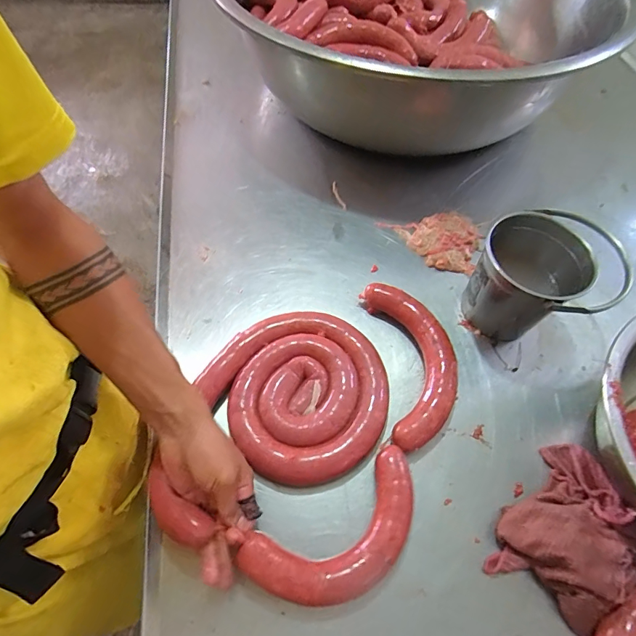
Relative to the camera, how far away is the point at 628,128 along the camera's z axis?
98.0cm

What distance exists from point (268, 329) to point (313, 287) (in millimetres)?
114

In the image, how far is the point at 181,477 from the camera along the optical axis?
0.418 metres

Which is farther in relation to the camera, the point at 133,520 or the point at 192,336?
the point at 192,336

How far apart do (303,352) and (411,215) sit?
1.126 feet

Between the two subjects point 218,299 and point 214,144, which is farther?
point 214,144

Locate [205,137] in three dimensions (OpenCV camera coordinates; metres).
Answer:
(-0.219, -0.352, 0.807)

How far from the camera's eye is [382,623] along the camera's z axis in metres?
0.429

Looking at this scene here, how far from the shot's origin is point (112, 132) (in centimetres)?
204.9

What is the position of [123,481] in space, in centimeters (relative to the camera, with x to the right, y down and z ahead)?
(-21.8, 18.3, 46.5)

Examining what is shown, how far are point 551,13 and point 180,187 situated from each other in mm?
803

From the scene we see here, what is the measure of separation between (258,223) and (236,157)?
0.176 metres

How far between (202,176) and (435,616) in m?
0.738

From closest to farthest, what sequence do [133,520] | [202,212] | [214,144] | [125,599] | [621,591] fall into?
[621,591] < [133,520] < [125,599] < [202,212] < [214,144]

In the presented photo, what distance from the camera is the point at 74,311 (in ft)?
1.236

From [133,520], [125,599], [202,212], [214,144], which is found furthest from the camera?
[214,144]

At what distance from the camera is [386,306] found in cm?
60.1

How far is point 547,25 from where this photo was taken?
0.826 m

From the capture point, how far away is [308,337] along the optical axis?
22.02 inches

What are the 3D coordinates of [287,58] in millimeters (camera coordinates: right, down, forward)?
(-52, -437, 696)

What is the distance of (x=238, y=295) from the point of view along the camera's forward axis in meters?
0.625

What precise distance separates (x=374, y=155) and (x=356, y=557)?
2.181 ft

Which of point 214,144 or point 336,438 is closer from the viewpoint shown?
point 336,438
